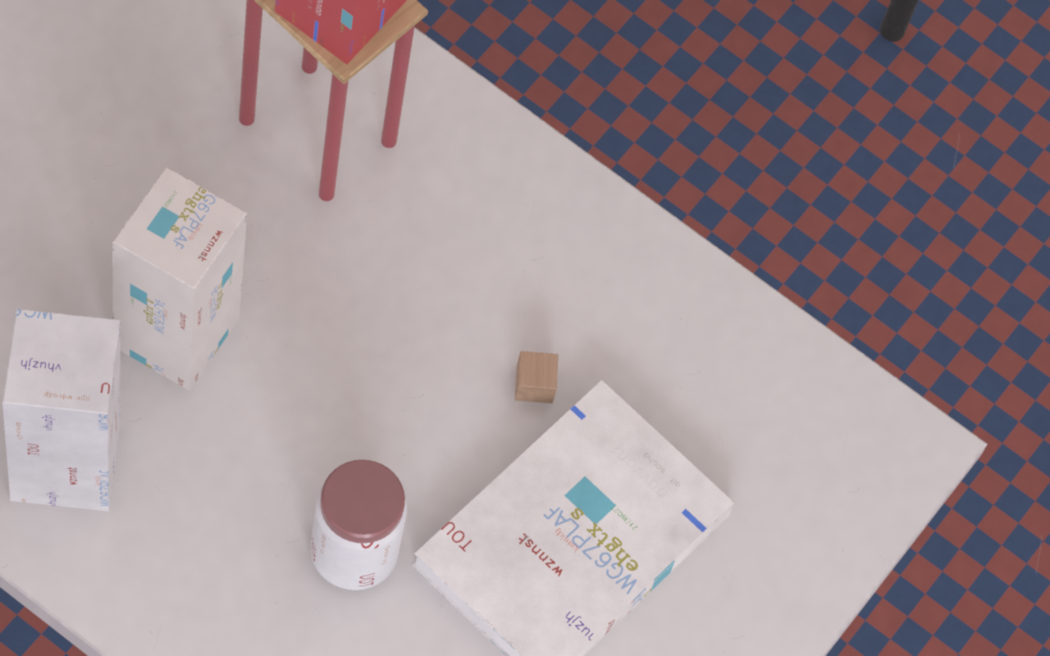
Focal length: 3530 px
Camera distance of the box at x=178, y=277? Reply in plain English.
It's 2.54 m away.
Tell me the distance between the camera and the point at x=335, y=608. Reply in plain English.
Somewhere near 2.65 m.
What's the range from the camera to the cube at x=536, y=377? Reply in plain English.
Roughly 2.71 m from the viewpoint.
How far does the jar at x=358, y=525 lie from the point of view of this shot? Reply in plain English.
Roughly 2.56 m.
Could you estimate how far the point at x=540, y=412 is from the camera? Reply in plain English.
2.73 m, roughly.
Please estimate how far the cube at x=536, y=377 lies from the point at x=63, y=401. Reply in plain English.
Roughly 0.40 m in a straight line.
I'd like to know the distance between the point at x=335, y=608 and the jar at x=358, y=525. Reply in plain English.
Approximately 0.12 m.
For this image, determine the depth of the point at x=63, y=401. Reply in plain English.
Close to 2.49 m.
